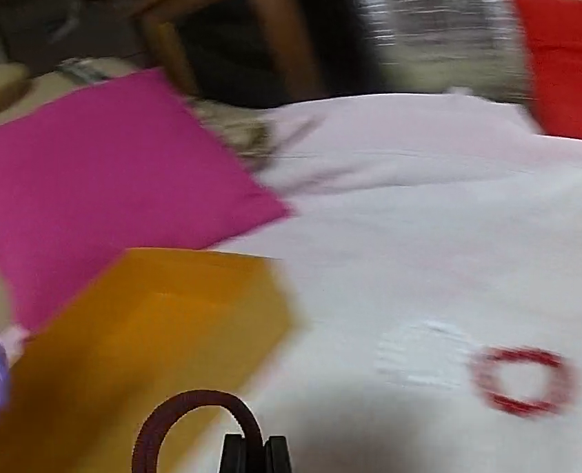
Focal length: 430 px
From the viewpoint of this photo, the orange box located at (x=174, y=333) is 365 mm away.
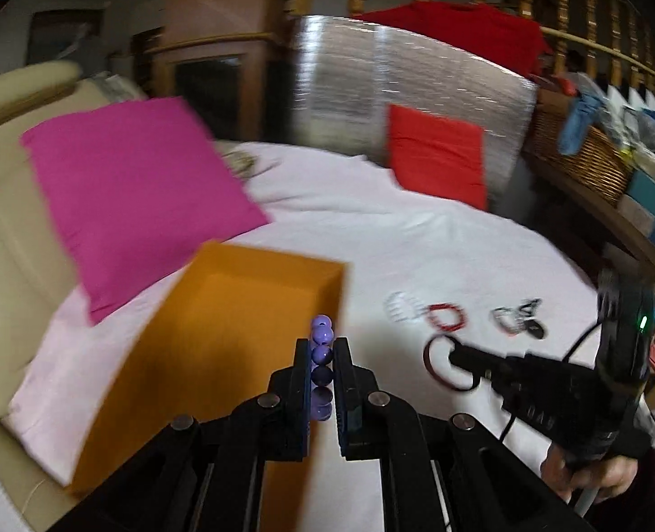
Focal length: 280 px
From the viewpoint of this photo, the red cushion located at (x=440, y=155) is 902 mm away.
